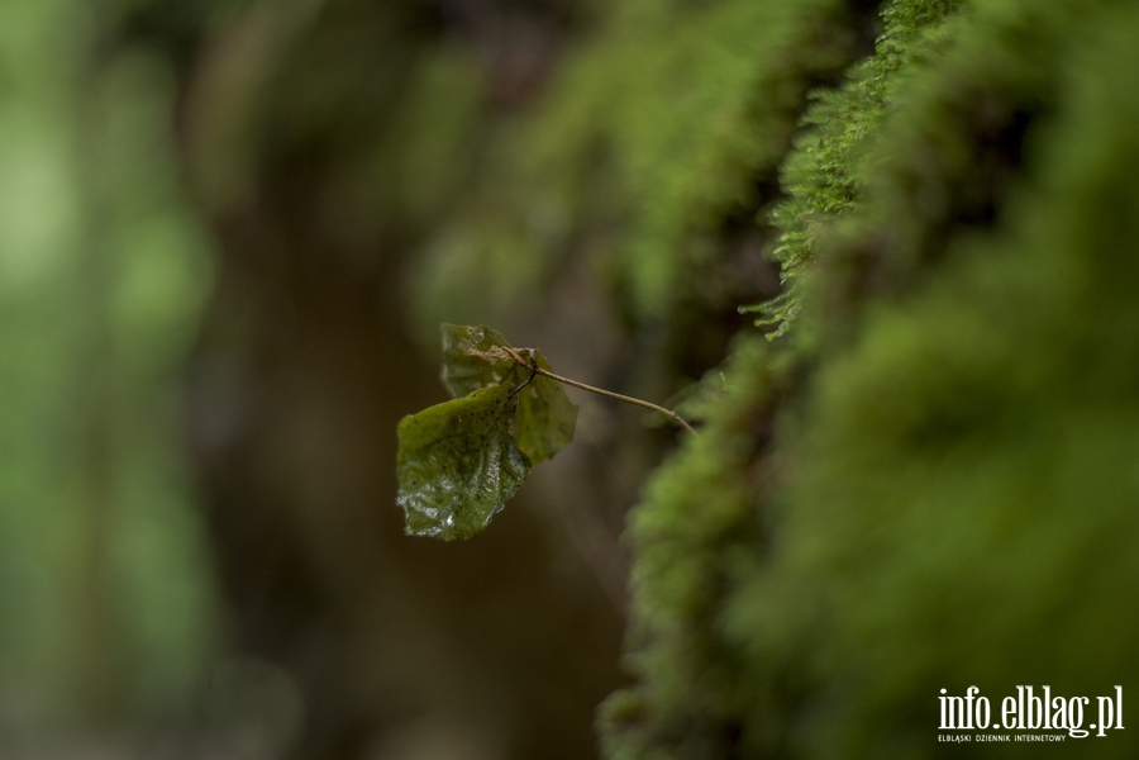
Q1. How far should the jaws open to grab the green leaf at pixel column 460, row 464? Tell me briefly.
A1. Close to 0.7 inches.

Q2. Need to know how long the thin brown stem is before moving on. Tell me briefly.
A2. around 1.2 inches

